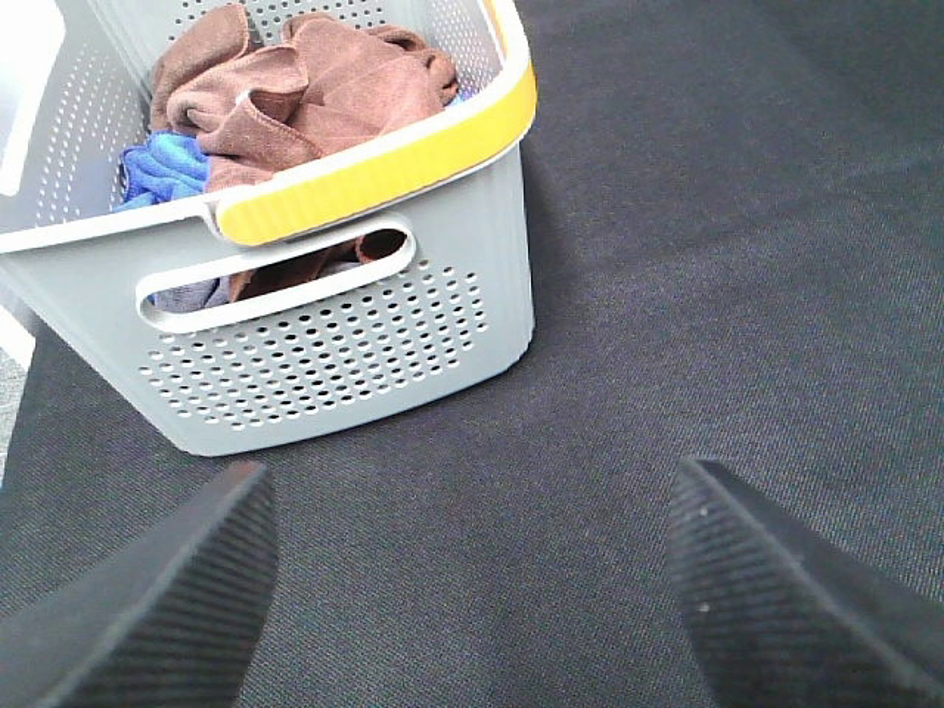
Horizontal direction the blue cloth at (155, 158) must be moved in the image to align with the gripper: right.
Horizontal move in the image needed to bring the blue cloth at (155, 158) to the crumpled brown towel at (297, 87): right.
